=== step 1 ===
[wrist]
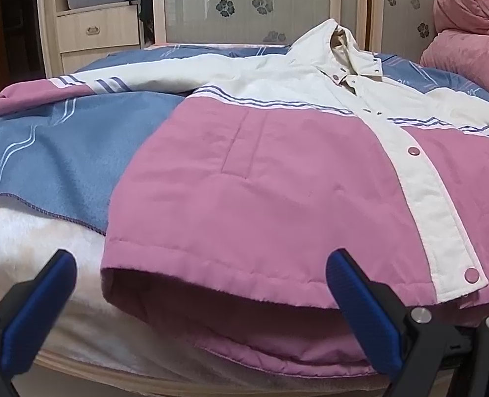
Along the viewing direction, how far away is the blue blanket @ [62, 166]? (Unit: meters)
~0.240 m
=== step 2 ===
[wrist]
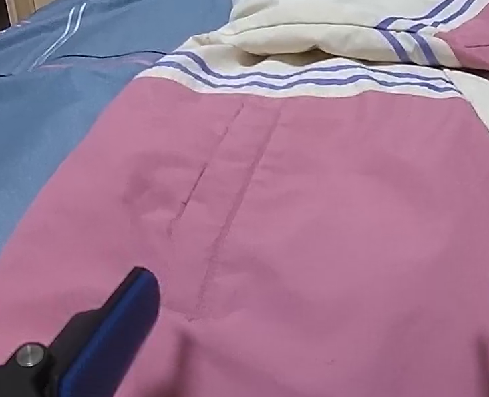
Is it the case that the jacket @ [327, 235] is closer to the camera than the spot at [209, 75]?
yes
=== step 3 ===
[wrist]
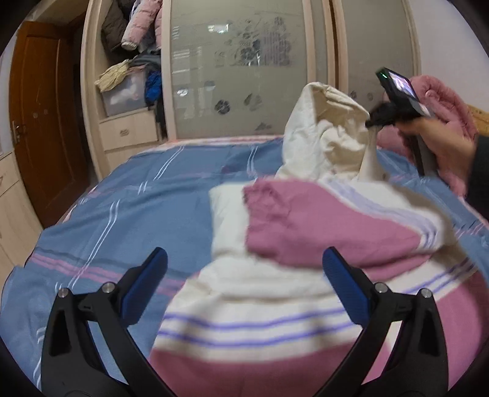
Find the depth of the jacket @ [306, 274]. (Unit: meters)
~0.176 m
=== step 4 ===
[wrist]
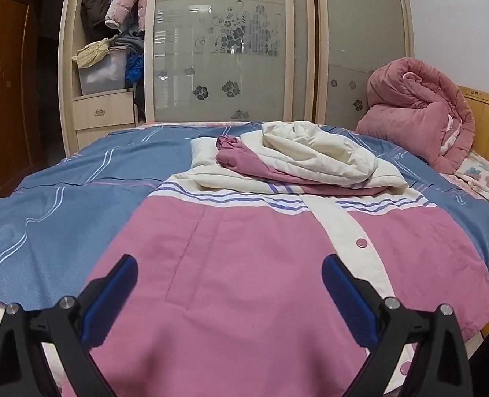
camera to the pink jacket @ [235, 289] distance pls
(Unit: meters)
~0.177 m
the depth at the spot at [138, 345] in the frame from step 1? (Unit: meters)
~0.215 m
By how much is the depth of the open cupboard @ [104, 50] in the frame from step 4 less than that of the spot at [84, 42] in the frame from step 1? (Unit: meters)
0.273 m
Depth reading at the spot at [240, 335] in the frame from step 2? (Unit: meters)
~0.137 m
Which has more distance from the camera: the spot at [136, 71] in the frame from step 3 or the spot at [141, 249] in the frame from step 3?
the spot at [136, 71] in the frame from step 3
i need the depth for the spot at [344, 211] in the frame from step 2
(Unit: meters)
~0.170 m
